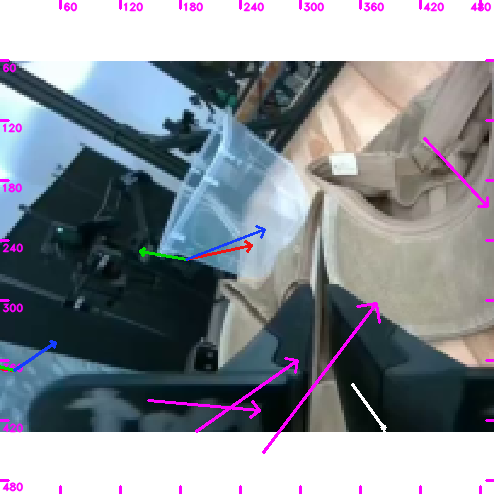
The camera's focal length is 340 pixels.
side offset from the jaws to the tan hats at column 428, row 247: 9 cm right
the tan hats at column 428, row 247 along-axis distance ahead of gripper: 14 cm
